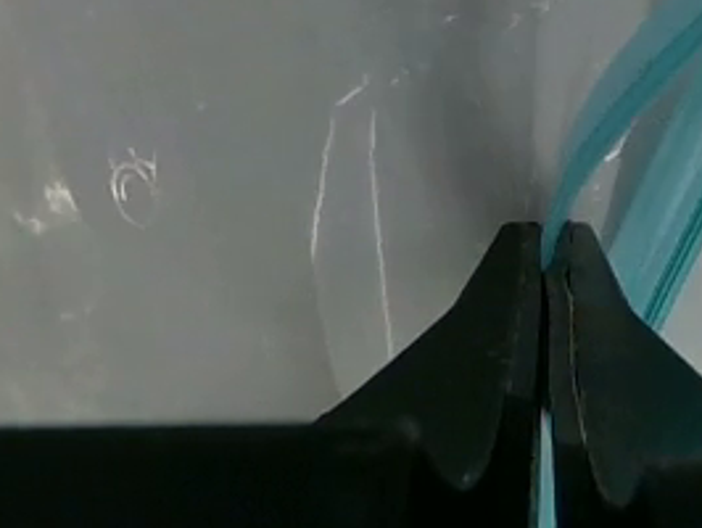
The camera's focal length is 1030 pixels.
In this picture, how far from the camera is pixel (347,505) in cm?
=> Depth: 3.5 cm.
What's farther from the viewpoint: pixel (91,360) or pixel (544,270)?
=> Pixel (91,360) lies farther out.
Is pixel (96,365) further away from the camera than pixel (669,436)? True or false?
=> True
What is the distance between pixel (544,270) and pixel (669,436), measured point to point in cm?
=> About 8.9 cm apart.
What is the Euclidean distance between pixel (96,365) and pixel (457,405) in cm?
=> They're about 8.3 cm apart.
